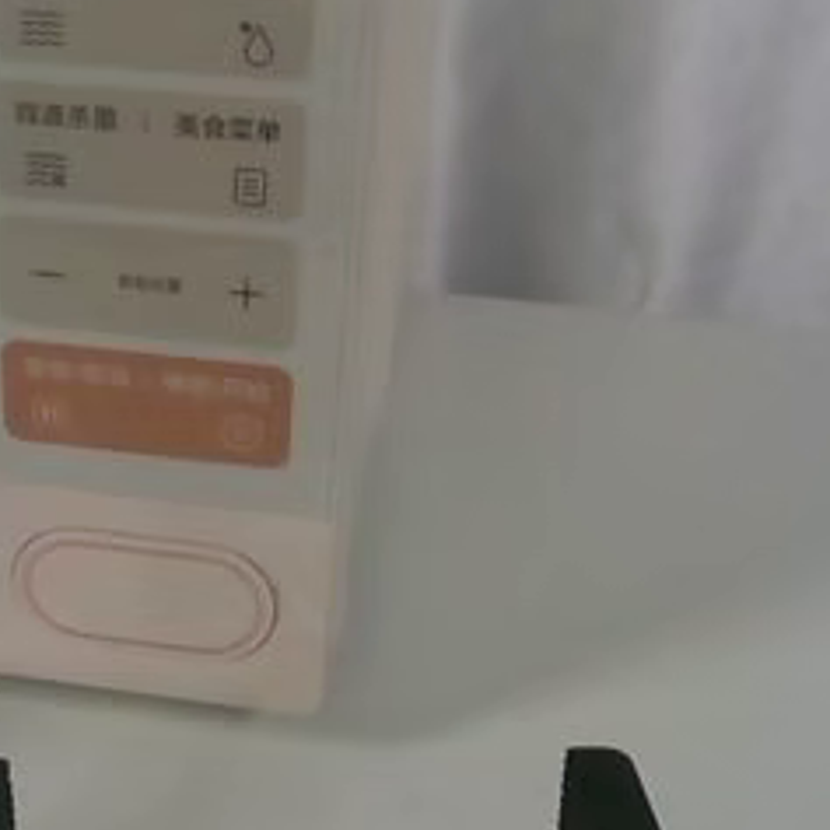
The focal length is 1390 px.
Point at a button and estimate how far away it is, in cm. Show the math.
Location: (120, 590)
Edge pixels: (14, 578), (275, 607)
Apparent span = sqrt((275 - 14)**2 + (607 - 578)**2) = 263 px
Real span ~ 5.7 cm
Distance = focal length * real span / apparent span = 1390 * 5.7 / 263 = 30.1 cm
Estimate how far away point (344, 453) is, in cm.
27.7
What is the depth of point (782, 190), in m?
0.59
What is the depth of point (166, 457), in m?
0.28
